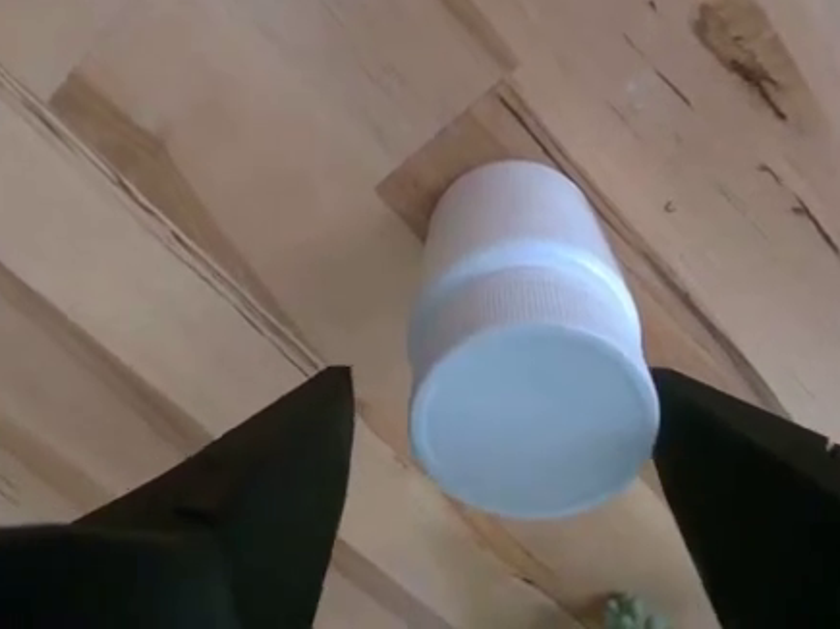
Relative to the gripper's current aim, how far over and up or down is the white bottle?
0.0 in right and 0.7 in up.
